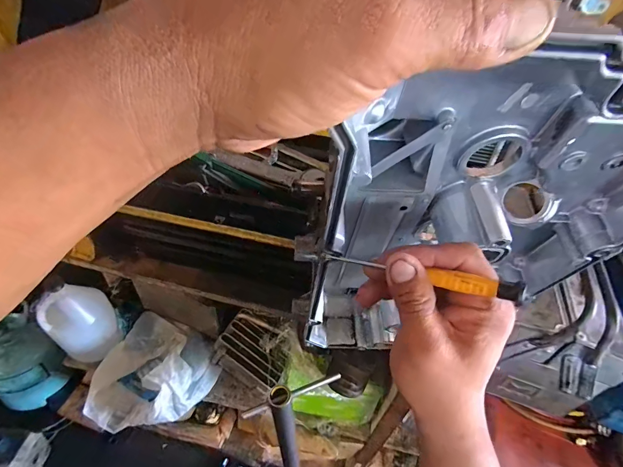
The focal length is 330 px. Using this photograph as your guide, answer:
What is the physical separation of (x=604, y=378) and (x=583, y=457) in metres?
0.592

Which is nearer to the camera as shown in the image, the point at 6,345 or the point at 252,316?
the point at 252,316

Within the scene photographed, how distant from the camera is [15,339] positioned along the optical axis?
108.7 centimetres

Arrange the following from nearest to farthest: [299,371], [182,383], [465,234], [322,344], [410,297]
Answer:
[410,297] → [465,234] → [322,344] → [299,371] → [182,383]

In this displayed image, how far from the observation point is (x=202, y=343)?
38.62 inches

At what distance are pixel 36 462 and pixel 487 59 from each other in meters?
1.557

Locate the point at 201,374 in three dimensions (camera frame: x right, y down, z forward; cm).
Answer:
(-29.0, 37.1, 87.6)

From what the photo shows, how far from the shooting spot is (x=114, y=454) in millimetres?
1190

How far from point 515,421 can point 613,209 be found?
0.822 metres

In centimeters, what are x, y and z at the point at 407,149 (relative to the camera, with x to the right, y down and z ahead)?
(6.6, -5.8, 23.0)

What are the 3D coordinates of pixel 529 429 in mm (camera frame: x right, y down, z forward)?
(544, 488, 831)

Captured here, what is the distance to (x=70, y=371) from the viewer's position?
119.8 cm

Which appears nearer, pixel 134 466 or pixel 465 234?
pixel 465 234

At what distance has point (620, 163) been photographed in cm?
22.4

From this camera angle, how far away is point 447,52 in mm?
99

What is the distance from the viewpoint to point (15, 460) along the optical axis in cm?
100.5

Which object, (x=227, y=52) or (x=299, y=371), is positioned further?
(x=299, y=371)

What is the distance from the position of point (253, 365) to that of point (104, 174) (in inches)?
32.75

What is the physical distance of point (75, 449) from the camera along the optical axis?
116.4 cm

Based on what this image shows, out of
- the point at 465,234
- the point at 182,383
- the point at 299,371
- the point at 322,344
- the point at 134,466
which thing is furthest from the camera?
the point at 134,466

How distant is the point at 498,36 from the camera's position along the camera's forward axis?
0.103 meters

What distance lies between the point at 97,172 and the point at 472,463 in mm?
253

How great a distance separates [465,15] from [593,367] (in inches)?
18.72
